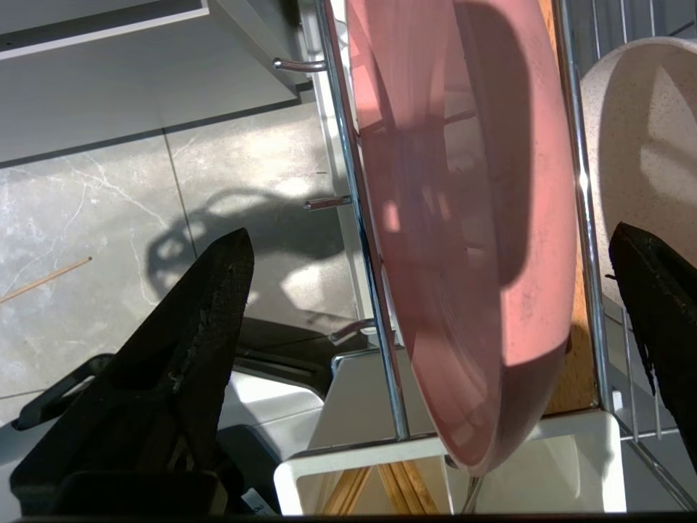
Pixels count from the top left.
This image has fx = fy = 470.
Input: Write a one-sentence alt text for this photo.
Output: A robot gripper's two dark jaws reach down on either side of a pink dish standing on edge in a metal rack.
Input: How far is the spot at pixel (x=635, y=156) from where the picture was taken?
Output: It's roughly 20.8 centimetres from the lens.
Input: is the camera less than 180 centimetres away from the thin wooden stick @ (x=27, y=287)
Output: Yep
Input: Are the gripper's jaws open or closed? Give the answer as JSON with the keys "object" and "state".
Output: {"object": "gripper jaws", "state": "open"}
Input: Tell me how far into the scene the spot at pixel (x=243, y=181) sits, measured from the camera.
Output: Somewhere near 81.4 centimetres.
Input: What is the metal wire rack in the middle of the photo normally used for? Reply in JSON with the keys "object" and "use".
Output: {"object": "metal wire rack", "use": "holding dishes while they dry or are stored"}
